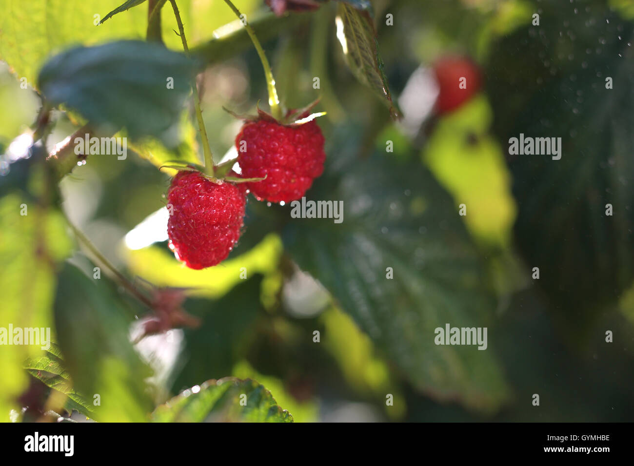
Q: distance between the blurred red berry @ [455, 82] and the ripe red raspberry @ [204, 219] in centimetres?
13.8 centimeters

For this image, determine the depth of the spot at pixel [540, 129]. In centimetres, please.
22.8 centimeters

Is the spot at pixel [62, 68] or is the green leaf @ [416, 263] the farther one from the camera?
the green leaf @ [416, 263]

